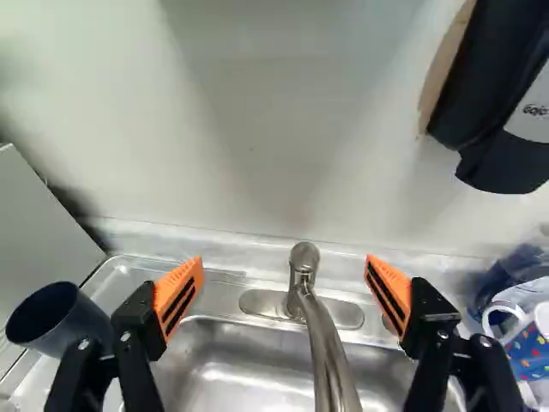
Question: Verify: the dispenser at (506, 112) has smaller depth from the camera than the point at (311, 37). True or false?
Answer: True

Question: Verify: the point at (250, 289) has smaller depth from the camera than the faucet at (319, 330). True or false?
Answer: False

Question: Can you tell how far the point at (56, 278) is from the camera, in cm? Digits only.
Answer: 39

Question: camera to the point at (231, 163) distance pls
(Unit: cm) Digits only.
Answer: 35

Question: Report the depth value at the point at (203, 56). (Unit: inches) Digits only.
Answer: 10

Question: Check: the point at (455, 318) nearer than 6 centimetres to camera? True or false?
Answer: False

